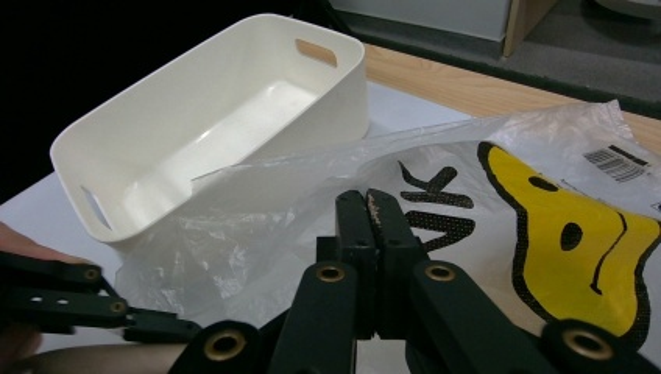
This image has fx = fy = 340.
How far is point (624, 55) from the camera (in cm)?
122.1
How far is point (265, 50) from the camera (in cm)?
42.6
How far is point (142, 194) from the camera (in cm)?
38.7
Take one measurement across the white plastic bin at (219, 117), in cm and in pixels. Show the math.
Actual span ≈ 28.6 cm
Edges: (63, 183), (364, 51)
Span in the image = sqrt((364 - 63)^2 + (183 - 51)^2) = 329 px
